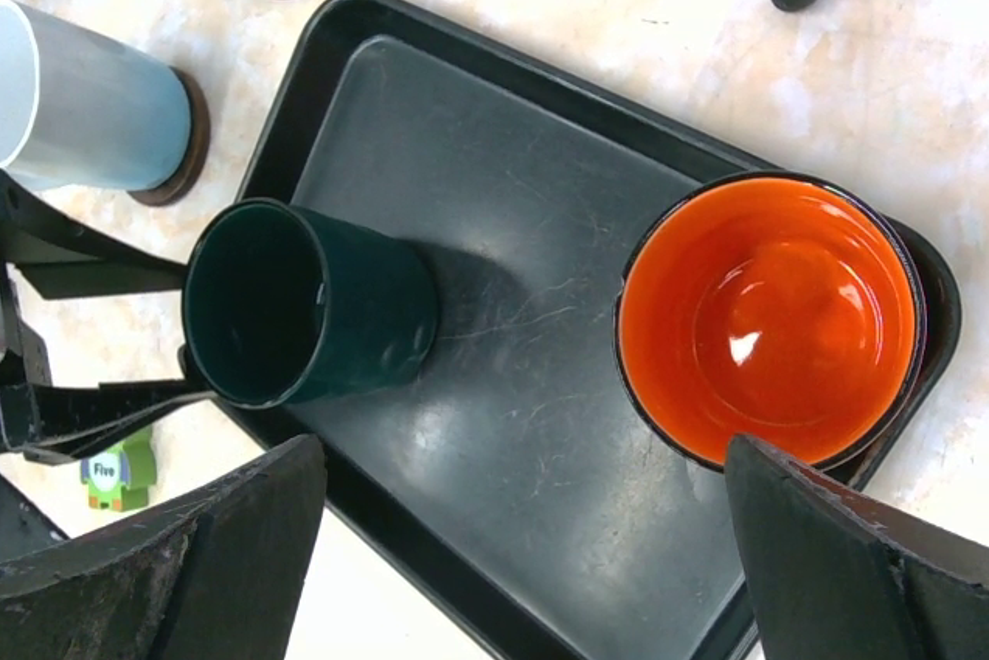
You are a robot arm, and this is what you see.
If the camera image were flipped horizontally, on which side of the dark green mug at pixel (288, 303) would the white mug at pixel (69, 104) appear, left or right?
right
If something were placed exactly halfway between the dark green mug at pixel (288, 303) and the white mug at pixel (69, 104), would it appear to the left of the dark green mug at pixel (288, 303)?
yes
